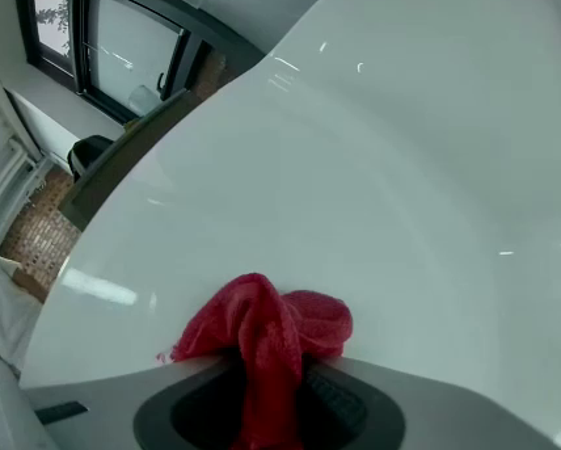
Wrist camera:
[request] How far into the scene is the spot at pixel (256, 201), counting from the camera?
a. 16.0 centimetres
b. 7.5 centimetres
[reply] a
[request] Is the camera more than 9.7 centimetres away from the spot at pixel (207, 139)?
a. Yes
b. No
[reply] a
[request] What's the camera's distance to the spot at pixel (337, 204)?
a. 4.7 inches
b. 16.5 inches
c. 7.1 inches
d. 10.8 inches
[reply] c
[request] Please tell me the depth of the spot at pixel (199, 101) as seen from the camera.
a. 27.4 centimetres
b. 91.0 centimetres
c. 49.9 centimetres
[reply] c
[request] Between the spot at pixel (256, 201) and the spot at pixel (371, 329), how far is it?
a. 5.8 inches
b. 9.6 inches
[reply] a
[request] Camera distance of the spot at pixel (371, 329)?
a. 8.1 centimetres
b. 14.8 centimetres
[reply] b
